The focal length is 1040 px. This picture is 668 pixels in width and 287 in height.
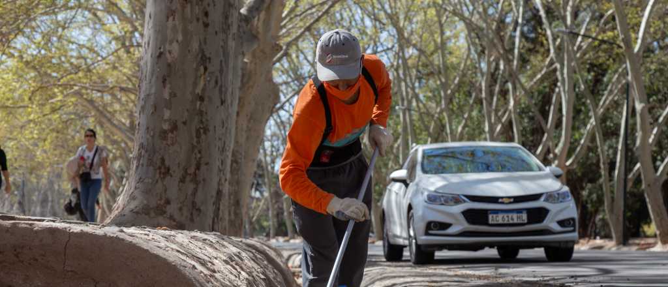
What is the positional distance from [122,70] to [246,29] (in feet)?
58.6

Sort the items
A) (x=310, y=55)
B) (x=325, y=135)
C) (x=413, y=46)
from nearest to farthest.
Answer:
(x=325, y=135), (x=413, y=46), (x=310, y=55)

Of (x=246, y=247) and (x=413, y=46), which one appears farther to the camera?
(x=413, y=46)

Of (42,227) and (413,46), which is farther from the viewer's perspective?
(413,46)

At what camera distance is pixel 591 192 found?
125ft

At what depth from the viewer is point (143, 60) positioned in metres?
8.67

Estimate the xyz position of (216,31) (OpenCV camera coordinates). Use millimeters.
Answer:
(-977, -934, 8688)

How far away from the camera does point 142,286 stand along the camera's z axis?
4156 mm

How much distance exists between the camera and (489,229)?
12359 millimetres

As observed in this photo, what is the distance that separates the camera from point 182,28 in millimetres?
8516

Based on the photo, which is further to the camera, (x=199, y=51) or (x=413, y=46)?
(x=413, y=46)

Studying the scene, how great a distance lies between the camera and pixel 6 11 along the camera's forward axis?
19234 millimetres

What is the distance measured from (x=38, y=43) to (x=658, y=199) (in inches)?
551

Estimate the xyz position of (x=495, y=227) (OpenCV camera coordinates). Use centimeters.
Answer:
(192, 100, 1235)

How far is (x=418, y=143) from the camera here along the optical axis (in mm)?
45031

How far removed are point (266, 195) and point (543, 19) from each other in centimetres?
4142

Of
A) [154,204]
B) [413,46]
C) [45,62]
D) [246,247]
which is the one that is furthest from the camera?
[413,46]

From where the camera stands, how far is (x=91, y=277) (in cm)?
424

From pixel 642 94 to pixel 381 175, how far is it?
16039 mm

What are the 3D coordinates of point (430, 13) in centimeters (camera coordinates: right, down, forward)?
(292, -395, 3161)

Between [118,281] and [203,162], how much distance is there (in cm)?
431

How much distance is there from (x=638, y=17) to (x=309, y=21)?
28.2 feet

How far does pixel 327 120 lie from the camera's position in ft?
16.1
